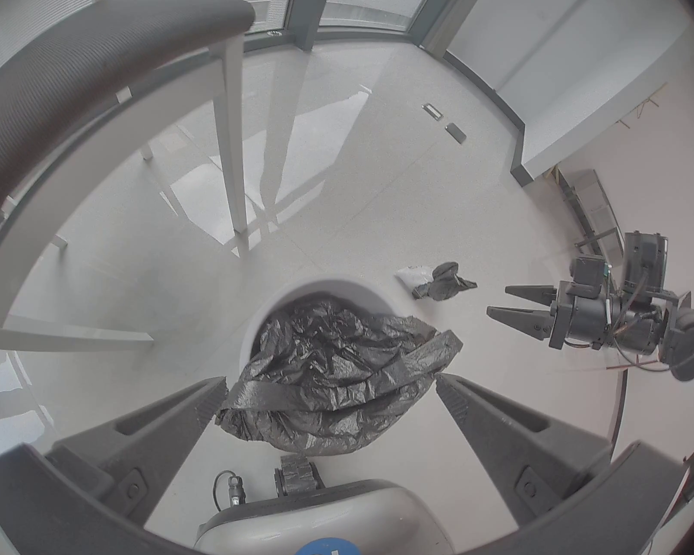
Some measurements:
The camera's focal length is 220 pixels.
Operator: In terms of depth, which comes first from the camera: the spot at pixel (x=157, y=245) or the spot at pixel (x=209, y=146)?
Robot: the spot at pixel (x=157, y=245)
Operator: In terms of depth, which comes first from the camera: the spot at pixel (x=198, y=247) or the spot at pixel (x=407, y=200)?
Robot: the spot at pixel (x=198, y=247)
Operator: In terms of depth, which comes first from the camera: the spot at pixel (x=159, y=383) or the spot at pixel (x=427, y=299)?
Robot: the spot at pixel (x=159, y=383)
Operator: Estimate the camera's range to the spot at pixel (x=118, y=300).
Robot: approx. 339mm
